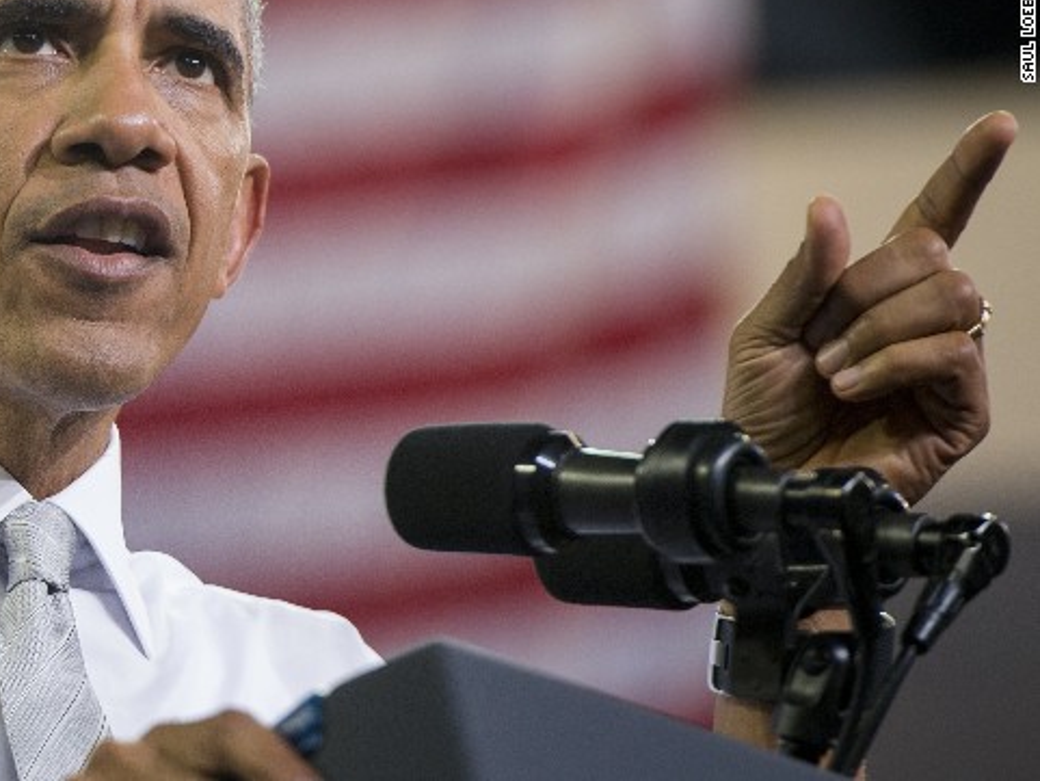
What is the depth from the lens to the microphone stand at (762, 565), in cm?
482.1
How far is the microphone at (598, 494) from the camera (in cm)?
484.1
